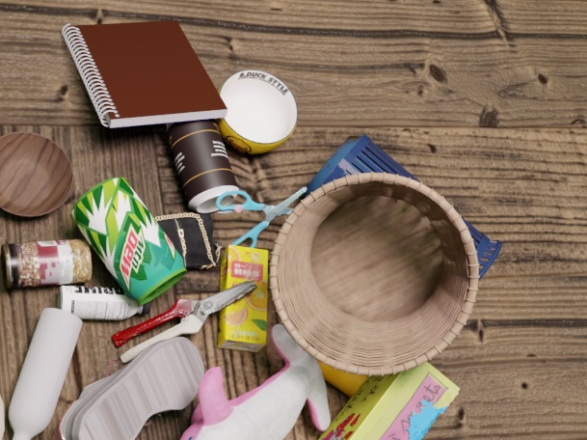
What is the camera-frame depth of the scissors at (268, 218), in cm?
118.6
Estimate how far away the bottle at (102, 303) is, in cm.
111.4
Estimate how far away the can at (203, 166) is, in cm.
119.6
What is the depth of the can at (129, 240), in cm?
109.0
